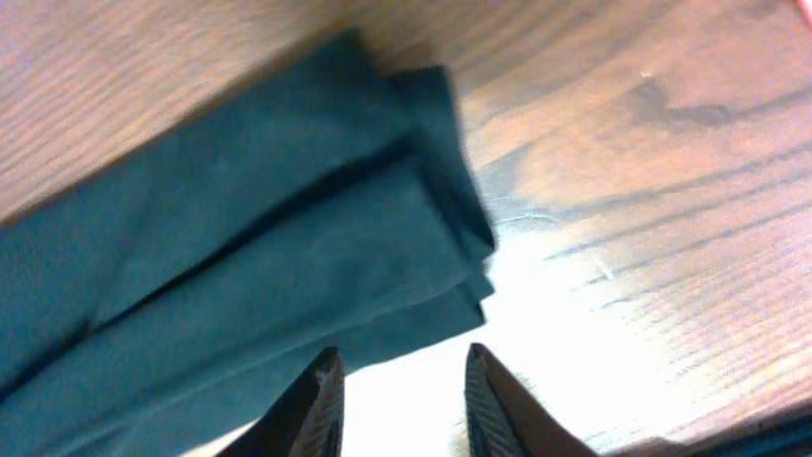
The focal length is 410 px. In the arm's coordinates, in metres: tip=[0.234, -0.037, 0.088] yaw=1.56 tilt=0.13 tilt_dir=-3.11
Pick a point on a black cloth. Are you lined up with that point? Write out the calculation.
Black cloth: pixel (281, 236)
Spot straight below the gripper: (404, 241)
Gap right in the picture ~ -0.057 m
Gap up in the picture ~ 0.000 m
Picture right, in the arm's axes = (cos(yaw), sin(yaw)) = (cos(1.56), sin(1.56)) = (0.011, 1.000)
Picture up, in the arm's axes = (-sin(yaw), cos(yaw)) = (-1.000, 0.011)
Move = gap right * picture right + gap up * picture up = -0.057 * (0.011, 1.000) + 0.000 * (-1.000, 0.011) = (-0.001, -0.057) m
New position = tip + move = (0.234, -0.037) + (-0.001, -0.057) = (0.233, -0.094) m
Length of the move = sqrt((-0.001)**2 + (-0.057)**2) = 0.057 m
Lined up (within 0.02 m)? 0.057 >= 0.02, so no
